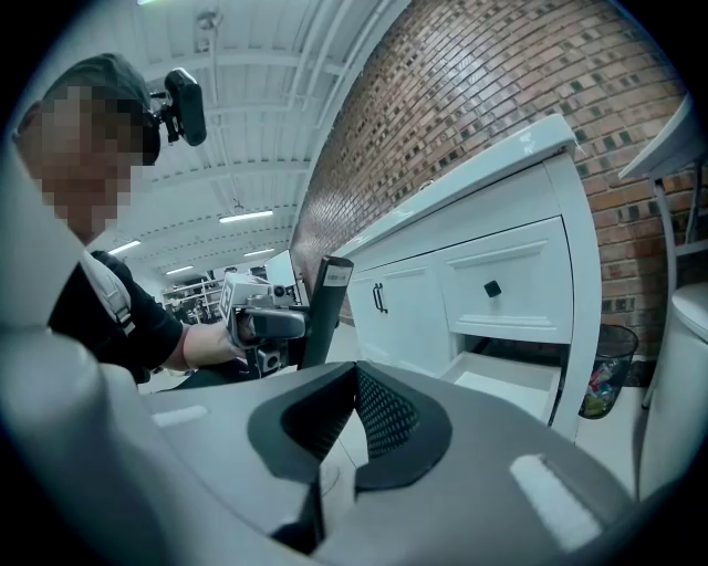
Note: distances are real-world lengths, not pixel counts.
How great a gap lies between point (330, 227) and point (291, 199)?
217.5cm

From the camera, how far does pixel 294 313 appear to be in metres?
0.160

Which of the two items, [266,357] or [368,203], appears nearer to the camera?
[266,357]

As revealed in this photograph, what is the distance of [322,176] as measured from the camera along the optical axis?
7.763 feet

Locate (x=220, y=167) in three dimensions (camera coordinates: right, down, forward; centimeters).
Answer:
(-252.2, -214.0, 224.8)

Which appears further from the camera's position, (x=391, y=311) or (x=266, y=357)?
(x=391, y=311)

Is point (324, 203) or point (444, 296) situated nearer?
point (444, 296)

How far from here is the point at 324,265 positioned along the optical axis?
148mm

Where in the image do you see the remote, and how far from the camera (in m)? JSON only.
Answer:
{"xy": [321, 315], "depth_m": 0.166}

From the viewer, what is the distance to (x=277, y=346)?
21.0cm

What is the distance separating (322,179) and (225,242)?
3.706 metres

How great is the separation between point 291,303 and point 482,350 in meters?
0.601

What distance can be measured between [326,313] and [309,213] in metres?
3.705

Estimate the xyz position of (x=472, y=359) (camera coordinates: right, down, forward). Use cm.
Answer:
(32.7, 21.9, 38.7)

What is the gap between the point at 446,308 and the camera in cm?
41.5

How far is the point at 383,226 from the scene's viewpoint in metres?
0.518

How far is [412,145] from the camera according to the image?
0.895 meters

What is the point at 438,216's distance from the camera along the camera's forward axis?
0.376 metres

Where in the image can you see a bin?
(606, 370)
